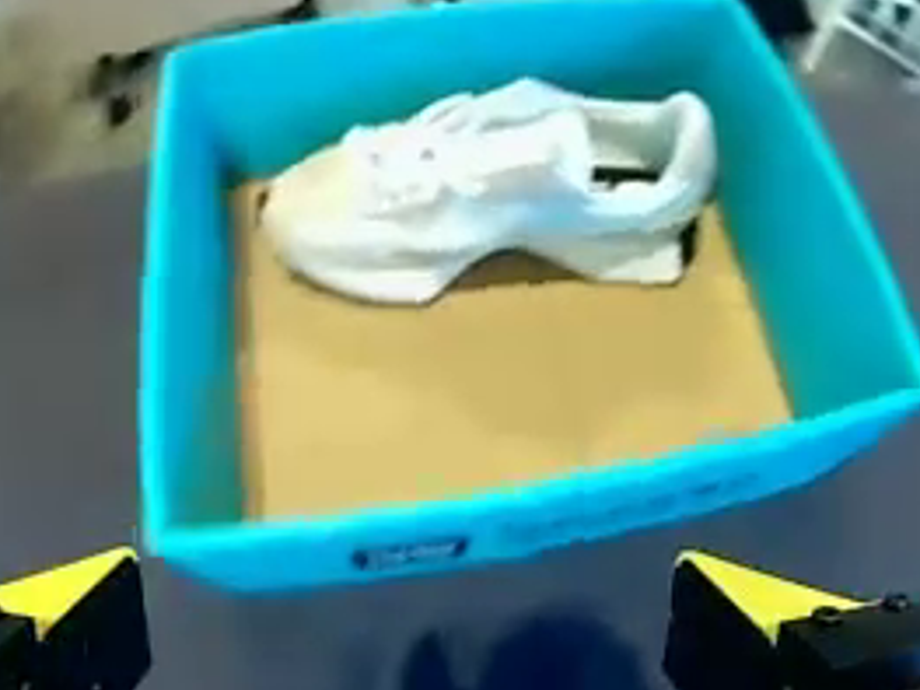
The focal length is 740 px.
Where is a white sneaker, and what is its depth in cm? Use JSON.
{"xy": [589, 187], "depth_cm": 40.6}
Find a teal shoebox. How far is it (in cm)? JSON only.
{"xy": [264, 99], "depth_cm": 47.0}
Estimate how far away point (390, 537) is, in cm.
30.2
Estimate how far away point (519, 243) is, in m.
0.450
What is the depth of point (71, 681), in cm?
8.7
